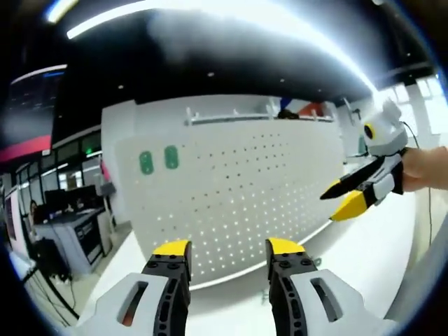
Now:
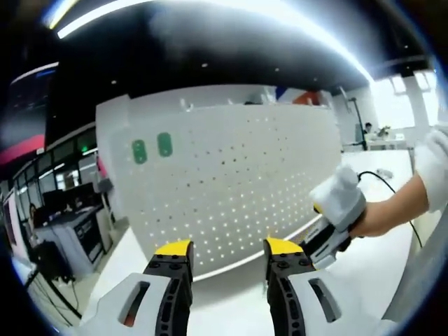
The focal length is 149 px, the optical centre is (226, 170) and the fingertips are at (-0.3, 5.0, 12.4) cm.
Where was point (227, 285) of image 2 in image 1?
[227, 294]
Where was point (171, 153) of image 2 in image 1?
[178, 166]
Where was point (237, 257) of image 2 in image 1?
[238, 268]
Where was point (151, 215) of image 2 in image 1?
[155, 224]
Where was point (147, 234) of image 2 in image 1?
[150, 241]
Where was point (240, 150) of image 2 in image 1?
[244, 164]
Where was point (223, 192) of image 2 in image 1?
[227, 206]
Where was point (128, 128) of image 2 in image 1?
[135, 138]
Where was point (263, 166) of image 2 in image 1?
[266, 180]
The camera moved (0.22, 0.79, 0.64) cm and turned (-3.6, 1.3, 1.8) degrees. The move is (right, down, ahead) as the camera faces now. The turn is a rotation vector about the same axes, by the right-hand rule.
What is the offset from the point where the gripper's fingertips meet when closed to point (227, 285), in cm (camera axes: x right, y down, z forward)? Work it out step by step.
Same point in image 1: (227, 294)
Lens distortion: too large to triangulate
Depth by eye ≈ 25.8 cm
Right of the camera ≈ 0.4 cm
Down from the camera ≈ 25.2 cm
Offset = (right, down, depth) - fingertips = (0.4, 25.2, 25.8) - (-0.3, 5.0, 12.4) = (0.7, 20.2, 13.4) cm
Between the fingers? no
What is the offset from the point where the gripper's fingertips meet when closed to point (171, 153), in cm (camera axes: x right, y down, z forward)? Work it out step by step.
Same point in image 1: (178, 166)
Lens distortion: small
With the camera's turn undone = (178, 166) rotated by (3.6, -1.3, -1.8) degrees = (174, 158)
Parallax in y = 158 - 153 = 5 px, too small to triangulate
Depth by eye ≈ 26.4 cm
Right of the camera ≈ -10.1 cm
Down from the camera ≈ -3.2 cm
Offset = (right, down, depth) - fingertips = (-10.1, -3.2, 26.4) - (-0.3, 5.0, 12.4) = (-9.8, -8.2, 14.0) cm
Between the fingers? no
